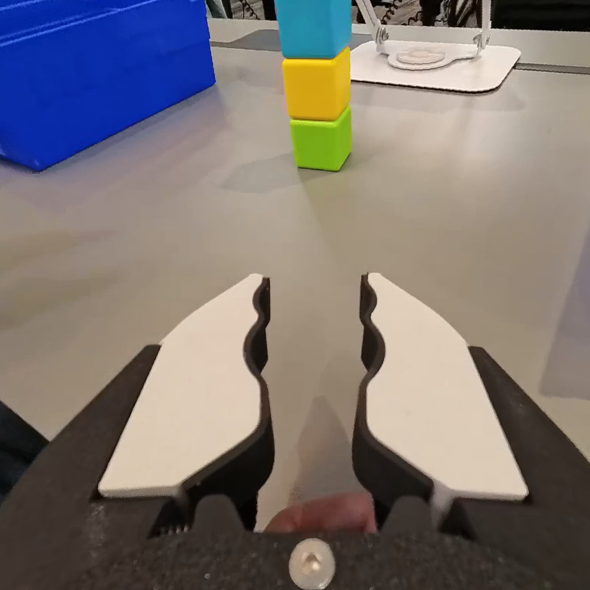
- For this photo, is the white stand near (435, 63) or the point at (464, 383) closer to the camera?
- The point at (464, 383).
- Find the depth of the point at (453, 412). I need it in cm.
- 7.3cm.
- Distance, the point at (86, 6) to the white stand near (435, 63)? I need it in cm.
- 48.6cm.
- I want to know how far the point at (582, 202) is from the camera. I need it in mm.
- 256mm.
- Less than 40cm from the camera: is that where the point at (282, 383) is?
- Yep.
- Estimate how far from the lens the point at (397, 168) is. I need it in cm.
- 31.9cm.
